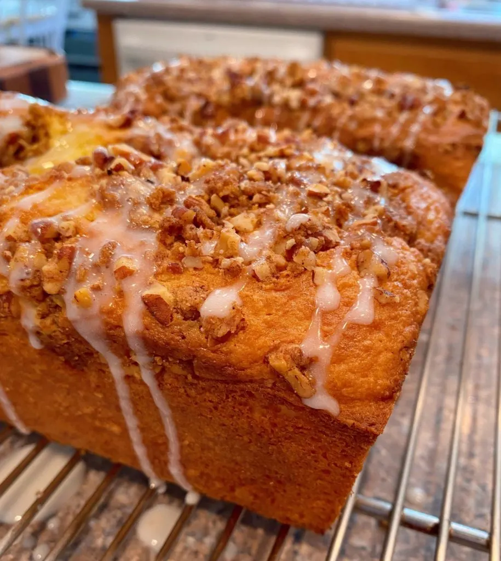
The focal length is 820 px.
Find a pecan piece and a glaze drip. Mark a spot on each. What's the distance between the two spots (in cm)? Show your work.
Pecan piece: pixel (292, 368), depth ≈ 21.5 cm
Glaze drip: pixel (132, 287), depth ≈ 22.7 cm
Gap in the image plane ≈ 4.9 cm
Depth gap = 22.7 − 21.5 = 1.2 cm
Total distance = √(gap in the image plane² + depth gap²) = √(4.9² + 1.2²) = 5.0 cm
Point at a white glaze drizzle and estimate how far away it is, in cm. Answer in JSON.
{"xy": [94, 322], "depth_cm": 22.7}
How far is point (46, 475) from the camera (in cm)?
27.2
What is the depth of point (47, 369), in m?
0.251
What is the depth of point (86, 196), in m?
0.249
